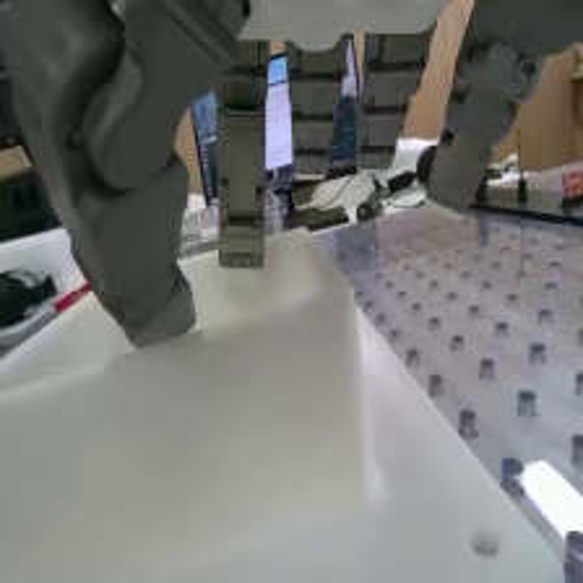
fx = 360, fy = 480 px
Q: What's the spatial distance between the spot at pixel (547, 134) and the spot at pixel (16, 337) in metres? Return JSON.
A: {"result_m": 3.57}
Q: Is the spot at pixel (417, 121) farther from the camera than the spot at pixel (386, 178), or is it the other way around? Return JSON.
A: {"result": "spot at pixel (417, 121)"}
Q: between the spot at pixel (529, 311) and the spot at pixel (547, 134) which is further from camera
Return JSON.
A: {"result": "spot at pixel (547, 134)"}
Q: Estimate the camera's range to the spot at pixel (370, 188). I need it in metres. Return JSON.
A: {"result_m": 1.29}
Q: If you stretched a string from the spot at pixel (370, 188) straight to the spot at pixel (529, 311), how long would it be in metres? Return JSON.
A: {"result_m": 1.15}
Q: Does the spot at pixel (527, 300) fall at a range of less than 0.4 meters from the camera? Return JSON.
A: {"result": true}
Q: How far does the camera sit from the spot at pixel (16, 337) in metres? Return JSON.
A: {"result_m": 0.78}
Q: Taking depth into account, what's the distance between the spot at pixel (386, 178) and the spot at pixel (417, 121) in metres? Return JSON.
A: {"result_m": 1.67}
